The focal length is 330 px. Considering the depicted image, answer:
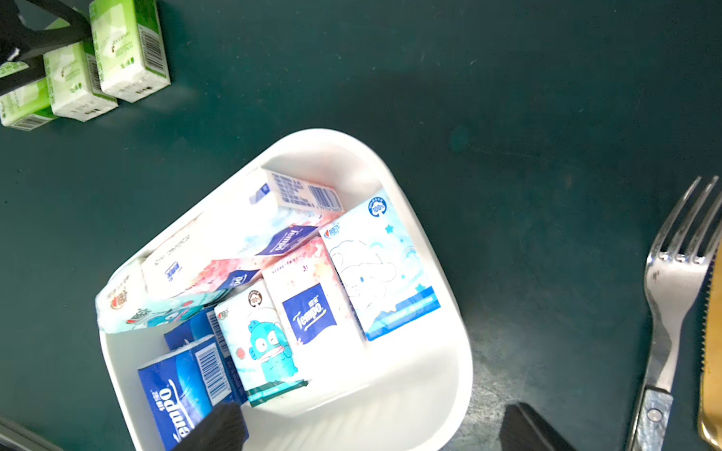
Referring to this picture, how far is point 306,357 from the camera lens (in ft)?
0.69

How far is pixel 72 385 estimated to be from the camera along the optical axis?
13.81 inches

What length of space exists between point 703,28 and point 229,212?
26.0 centimetres

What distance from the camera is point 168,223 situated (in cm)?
29.8

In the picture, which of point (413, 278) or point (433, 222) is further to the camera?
point (433, 222)

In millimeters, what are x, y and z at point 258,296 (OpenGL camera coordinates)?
(-71, -47, -224)

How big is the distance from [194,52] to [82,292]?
0.862ft

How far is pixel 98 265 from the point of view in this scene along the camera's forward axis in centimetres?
33.3

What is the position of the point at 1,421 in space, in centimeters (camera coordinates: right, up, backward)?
(-46.6, -23.7, -40.4)

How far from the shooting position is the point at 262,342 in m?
0.22

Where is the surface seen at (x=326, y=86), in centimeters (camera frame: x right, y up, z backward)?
(-2.5, 9.4, -24.3)

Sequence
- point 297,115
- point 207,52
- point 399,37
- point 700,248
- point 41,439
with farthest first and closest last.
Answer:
point 41,439 > point 207,52 > point 297,115 > point 399,37 > point 700,248

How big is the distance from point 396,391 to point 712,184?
198mm

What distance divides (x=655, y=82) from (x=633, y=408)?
0.17m

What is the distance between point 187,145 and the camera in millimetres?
289

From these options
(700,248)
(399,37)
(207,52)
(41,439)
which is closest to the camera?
(700,248)

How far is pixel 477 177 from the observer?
8.14 inches

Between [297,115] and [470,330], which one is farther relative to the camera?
[297,115]

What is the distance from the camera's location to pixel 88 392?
0.34 m

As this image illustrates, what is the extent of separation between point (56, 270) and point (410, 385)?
40.2 centimetres

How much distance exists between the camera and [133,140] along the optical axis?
0.31 metres

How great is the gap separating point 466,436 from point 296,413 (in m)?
0.13
